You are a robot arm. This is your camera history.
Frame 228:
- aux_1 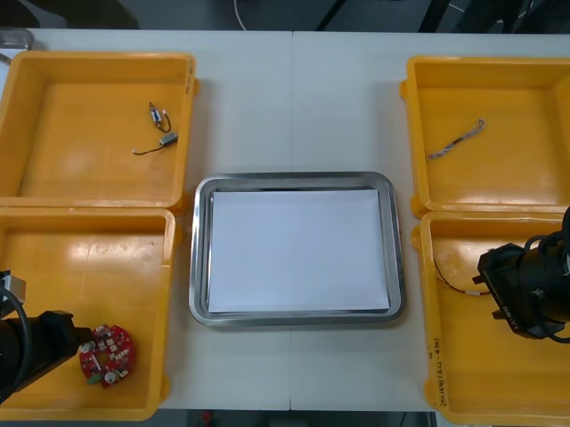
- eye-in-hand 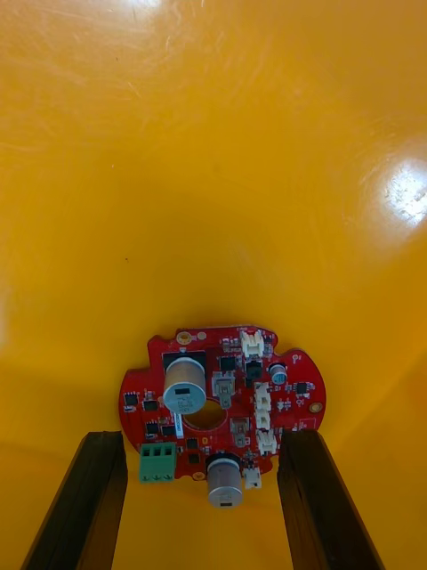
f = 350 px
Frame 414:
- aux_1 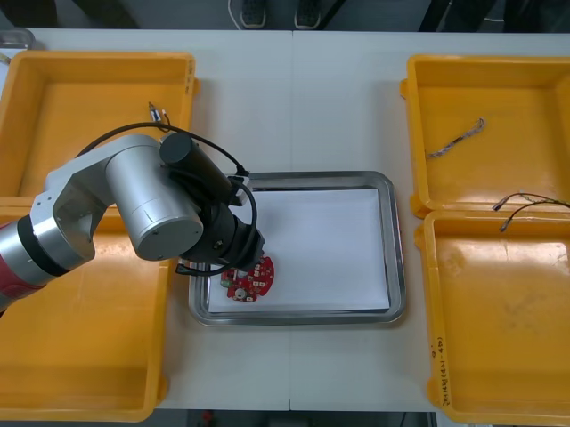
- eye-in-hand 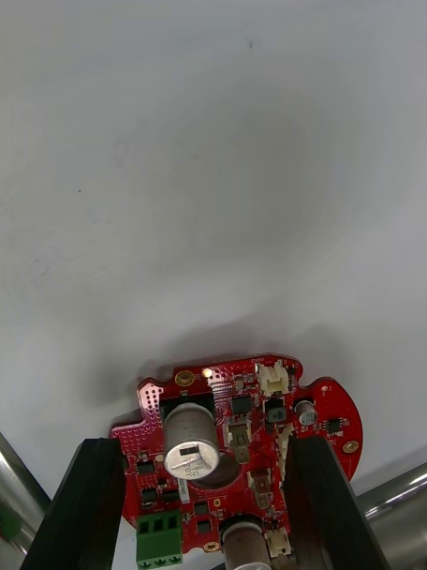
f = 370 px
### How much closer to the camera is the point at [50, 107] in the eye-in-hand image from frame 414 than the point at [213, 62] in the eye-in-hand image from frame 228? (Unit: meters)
0.026

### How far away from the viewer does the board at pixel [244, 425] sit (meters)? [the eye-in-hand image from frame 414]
0.120

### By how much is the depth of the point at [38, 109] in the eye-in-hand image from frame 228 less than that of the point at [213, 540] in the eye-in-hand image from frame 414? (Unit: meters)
0.041

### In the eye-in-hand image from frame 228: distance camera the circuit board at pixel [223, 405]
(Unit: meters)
0.144

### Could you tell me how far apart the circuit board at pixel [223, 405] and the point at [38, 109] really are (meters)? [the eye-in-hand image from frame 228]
0.125

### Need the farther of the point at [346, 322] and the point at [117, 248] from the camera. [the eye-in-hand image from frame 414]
point at [346, 322]

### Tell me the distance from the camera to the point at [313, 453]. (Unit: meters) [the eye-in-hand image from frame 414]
0.095

